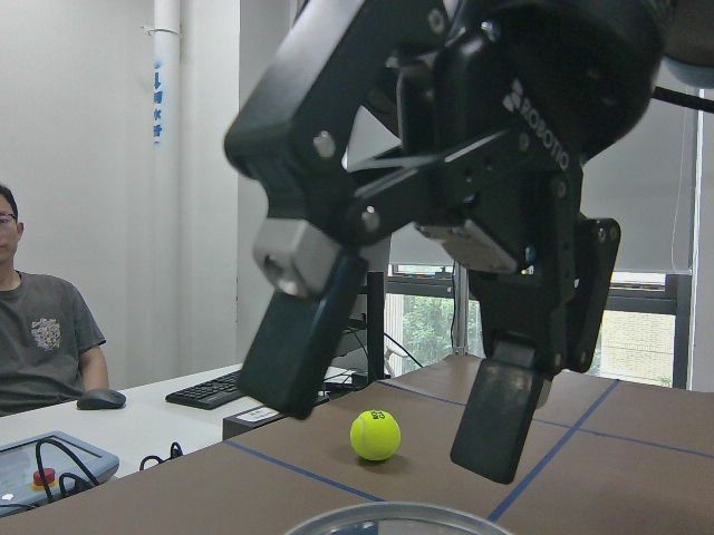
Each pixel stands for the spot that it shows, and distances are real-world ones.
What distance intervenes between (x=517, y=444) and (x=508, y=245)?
0.068 meters

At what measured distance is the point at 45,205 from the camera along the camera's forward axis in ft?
7.671

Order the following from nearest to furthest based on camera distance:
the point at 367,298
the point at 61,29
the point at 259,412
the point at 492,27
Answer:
the point at 492,27 < the point at 259,412 < the point at 367,298 < the point at 61,29

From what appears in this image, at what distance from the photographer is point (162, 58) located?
8.066ft

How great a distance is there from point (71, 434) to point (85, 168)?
1.807 m

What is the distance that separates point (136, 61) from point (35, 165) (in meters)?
0.762

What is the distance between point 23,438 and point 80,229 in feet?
5.519

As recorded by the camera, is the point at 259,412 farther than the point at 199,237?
No

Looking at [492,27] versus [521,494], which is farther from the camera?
[521,494]

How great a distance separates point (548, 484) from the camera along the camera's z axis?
0.645 m

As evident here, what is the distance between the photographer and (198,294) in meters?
2.548

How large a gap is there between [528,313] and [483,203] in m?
0.051

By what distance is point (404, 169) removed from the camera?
0.135 meters

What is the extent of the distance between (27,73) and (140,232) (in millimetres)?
839

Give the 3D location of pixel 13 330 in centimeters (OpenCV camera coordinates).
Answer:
(-99.9, 17.7, 150.3)

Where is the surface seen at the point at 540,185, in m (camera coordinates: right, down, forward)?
(0.060, -0.028, 0.170)

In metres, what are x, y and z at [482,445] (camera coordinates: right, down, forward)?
(0.044, 0.061, 0.180)

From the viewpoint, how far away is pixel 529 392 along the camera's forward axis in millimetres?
180

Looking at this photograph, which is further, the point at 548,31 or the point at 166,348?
the point at 166,348

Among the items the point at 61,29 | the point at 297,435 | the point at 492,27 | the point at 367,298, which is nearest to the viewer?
the point at 492,27

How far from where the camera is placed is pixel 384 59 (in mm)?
121

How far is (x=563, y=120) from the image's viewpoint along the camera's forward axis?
0.547ft

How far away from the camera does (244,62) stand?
243.7 cm
